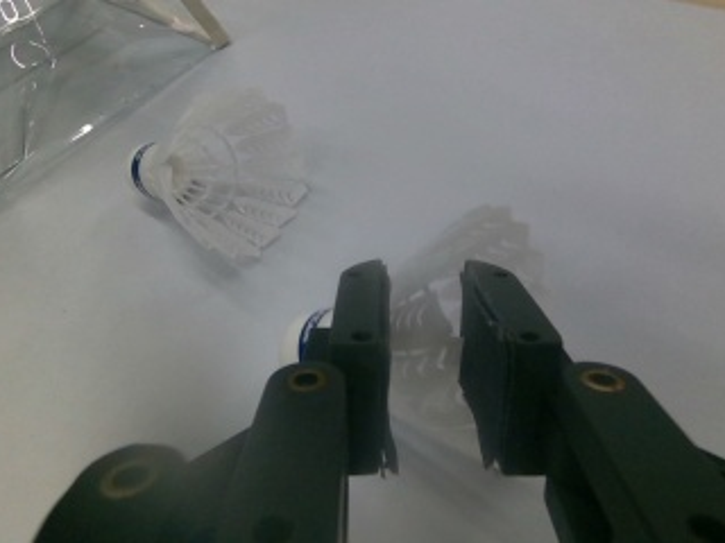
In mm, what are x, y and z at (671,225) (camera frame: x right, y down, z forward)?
(111, -17, 171)

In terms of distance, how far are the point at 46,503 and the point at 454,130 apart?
20.8 cm

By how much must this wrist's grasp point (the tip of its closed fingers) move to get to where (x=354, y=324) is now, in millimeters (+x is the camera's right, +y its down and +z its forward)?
(-14, 3, -30)

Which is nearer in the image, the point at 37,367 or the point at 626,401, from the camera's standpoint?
the point at 626,401

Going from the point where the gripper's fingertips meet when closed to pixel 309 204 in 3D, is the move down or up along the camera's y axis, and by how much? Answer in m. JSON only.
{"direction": "up", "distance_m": 0.035}

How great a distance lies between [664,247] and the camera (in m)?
0.17

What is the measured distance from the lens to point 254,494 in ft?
0.17

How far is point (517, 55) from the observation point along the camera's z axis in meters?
0.24

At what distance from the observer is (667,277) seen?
160mm

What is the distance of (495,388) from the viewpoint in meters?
0.08

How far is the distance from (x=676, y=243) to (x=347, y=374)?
14.6 cm

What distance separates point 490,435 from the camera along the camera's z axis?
0.259ft

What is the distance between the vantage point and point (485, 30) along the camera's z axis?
0.26 metres

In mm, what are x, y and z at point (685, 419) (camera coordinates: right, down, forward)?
(91, 42, 134)

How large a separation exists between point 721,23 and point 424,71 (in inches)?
5.64

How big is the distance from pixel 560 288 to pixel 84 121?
0.904 ft

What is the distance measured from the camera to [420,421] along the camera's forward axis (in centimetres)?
14.3

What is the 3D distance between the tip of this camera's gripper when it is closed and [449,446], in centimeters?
5.6

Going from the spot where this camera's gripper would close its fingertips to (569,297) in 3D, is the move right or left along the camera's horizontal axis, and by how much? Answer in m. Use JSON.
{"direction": "right", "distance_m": 0.057}

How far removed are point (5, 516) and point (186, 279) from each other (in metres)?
0.10

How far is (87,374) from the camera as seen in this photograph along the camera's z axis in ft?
0.61

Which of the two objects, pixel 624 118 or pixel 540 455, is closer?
pixel 540 455

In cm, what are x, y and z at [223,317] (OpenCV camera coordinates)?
(-5.2, 1.8, 18.8)

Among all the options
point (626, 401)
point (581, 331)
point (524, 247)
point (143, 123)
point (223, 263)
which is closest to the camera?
point (626, 401)

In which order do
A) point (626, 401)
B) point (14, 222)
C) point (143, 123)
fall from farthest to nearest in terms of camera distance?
point (143, 123) > point (14, 222) > point (626, 401)

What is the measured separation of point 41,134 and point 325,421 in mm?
305

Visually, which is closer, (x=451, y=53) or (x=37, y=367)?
(x=37, y=367)
